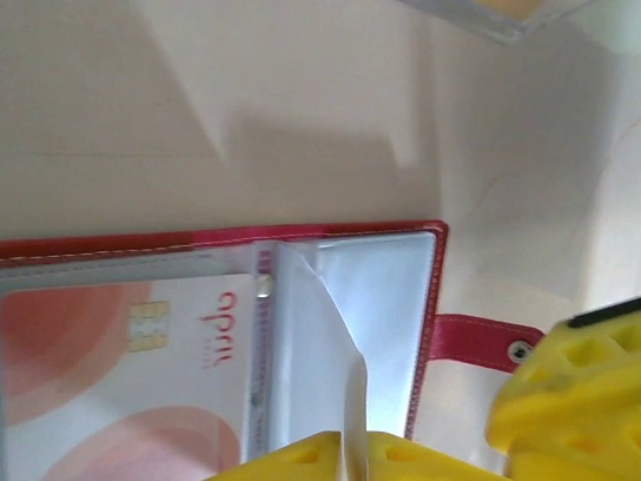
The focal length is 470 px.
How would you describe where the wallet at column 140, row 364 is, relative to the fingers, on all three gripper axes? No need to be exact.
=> left 49 mm; up 9 mm; forward 18 mm
